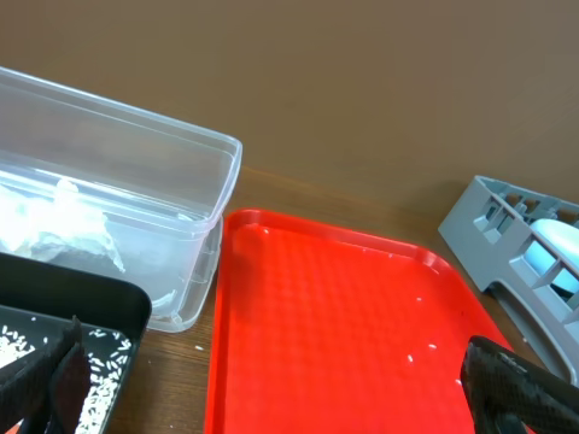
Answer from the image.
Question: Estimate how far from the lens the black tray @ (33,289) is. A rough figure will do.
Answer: 0.27m.

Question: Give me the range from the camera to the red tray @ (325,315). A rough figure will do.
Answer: 0.37m.

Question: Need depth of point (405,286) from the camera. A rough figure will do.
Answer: 0.46m.

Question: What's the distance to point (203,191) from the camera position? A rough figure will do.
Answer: 0.43m.

